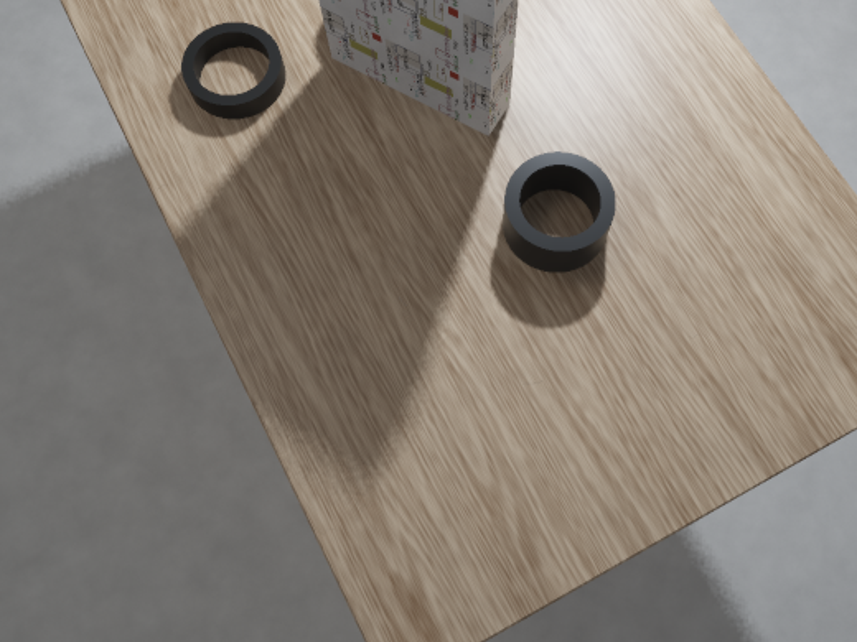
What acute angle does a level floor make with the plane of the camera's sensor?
21 deg

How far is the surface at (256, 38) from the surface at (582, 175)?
36.6 centimetres

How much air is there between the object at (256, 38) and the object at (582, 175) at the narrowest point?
26.3 centimetres

